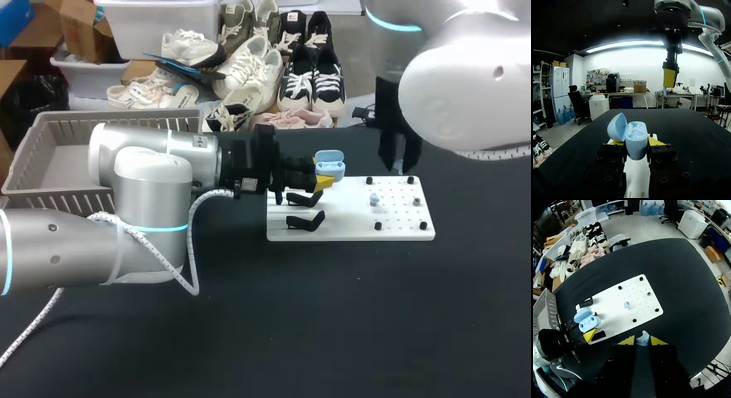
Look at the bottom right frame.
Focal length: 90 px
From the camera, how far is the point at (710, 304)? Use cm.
27.4cm
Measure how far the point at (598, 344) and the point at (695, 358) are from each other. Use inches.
15.7in
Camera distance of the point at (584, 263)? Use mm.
564mm
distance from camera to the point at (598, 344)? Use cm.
27.0cm
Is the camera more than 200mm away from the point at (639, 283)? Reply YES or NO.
YES
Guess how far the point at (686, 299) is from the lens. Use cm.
28.7cm
